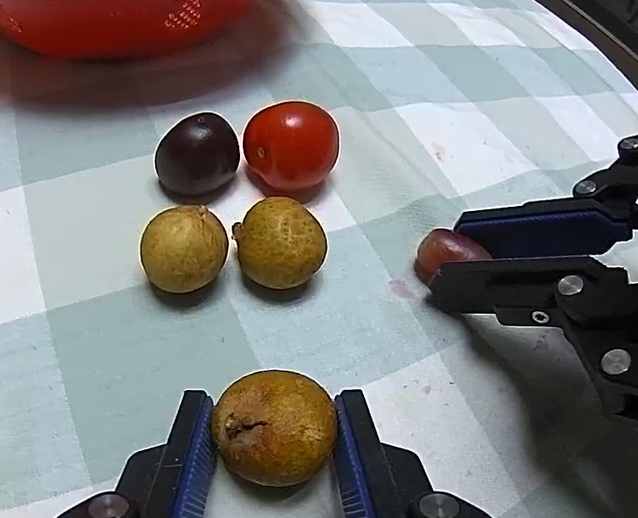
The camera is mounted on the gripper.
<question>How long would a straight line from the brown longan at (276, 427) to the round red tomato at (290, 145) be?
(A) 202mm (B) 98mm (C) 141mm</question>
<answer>B</answer>
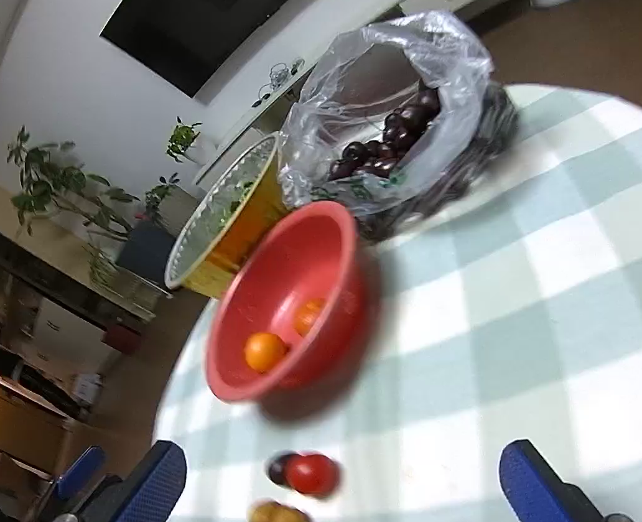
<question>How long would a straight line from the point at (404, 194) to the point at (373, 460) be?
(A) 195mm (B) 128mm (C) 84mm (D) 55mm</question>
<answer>A</answer>
